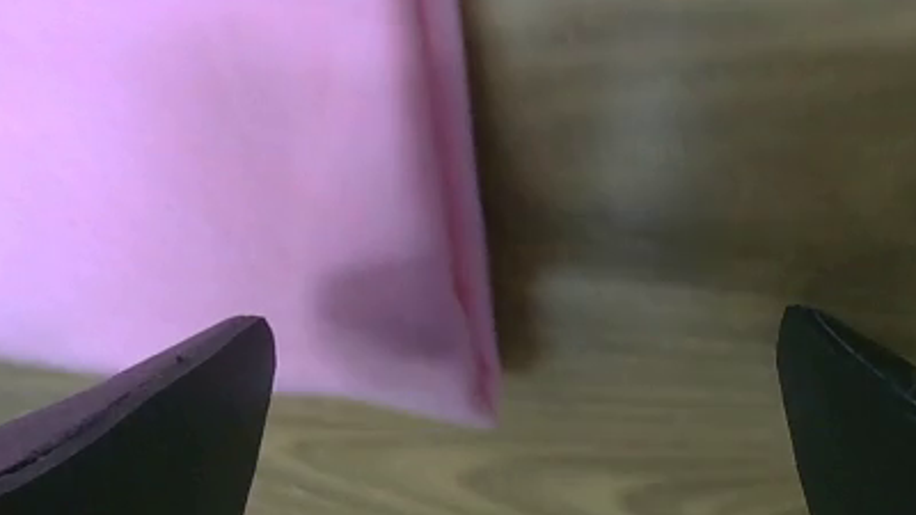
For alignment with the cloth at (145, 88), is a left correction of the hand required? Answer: yes
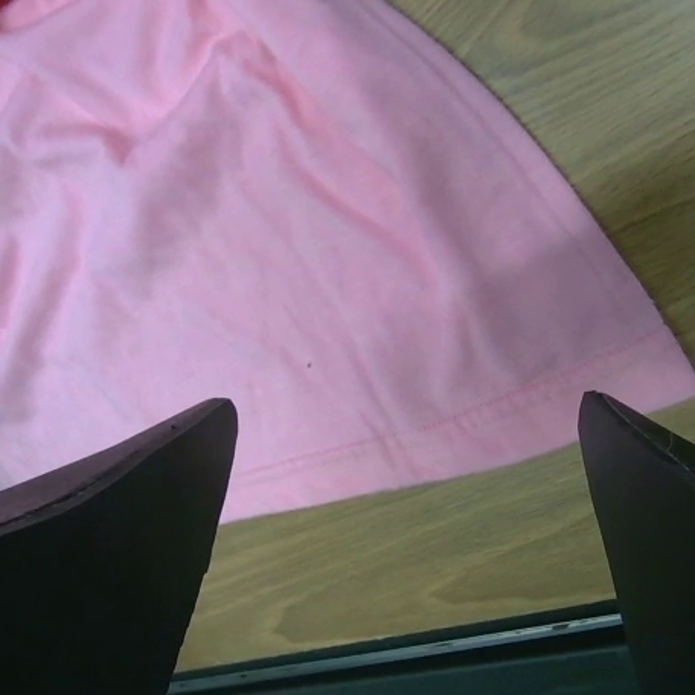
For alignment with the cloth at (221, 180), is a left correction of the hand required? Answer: yes
